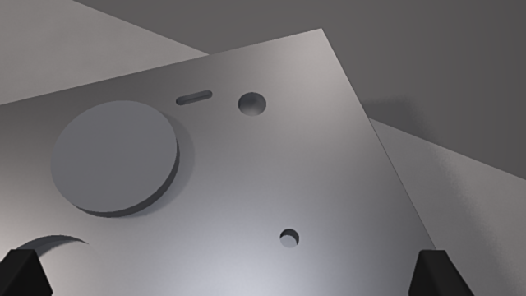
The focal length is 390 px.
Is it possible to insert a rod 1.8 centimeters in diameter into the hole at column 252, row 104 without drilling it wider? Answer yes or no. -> No.
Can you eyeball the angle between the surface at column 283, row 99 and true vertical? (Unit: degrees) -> About 90°.
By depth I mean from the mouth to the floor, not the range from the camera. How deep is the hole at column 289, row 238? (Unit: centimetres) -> About 1.0 centimeters.
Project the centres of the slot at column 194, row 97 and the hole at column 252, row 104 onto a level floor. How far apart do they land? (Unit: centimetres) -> About 2.5 centimeters.
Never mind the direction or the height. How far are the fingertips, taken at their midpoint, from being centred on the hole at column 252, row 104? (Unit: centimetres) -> About 7.6 centimeters.
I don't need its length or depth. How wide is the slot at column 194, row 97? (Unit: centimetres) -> About 0.5 centimeters.
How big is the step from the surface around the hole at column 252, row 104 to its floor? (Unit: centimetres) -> About 0.6 centimeters.
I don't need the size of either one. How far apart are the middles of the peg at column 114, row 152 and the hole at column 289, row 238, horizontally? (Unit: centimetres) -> About 7.3 centimeters.
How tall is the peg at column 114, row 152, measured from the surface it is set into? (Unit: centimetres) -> About 0.7 centimeters.
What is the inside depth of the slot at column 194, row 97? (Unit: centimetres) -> About 0.4 centimeters.
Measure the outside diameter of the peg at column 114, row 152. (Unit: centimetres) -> About 4.7 centimeters.
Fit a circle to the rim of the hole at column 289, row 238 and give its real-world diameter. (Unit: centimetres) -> About 0.7 centimeters.
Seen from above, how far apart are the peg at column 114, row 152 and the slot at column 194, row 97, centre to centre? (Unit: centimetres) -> About 4.0 centimeters.
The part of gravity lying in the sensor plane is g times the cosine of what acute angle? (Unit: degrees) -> About 63°.
